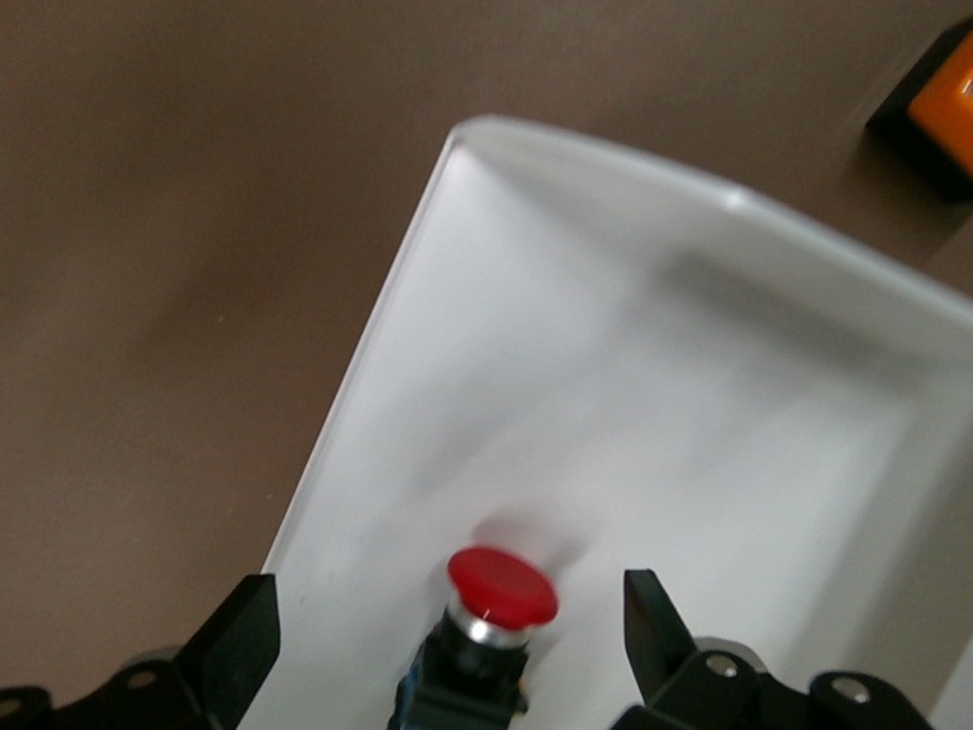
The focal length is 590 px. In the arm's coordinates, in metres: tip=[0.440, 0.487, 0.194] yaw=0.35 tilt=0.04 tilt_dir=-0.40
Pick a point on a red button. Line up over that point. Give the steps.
Red button: pixel (505, 592)
Spot straight below the gripper: (454, 513)
Gap right in the image ≈ 0.017 m
Gap up in the image ≈ -0.016 m
Image right, in the arm's axes = (cos(yaw), sin(yaw)) = (cos(0.35), sin(0.35)) = (0.939, 0.343)
Image up, in the arm's axes = (-sin(yaw), cos(yaw)) = (-0.343, 0.939)
Move = gap right × image right + gap up × image up = 0.017 × (0.939, 0.343) + (-0.016) × (-0.343, 0.939) = (0.021, -0.009) m
New position = tip + move = (0.440, 0.487) + (0.021, -0.009) = (0.461, 0.478) m
Distance to move = √(0.021² + (-0.009)²) = 0.023 m
Lined up before the move (within 0.02 m)? 0.023 ≥ 0.02, so no
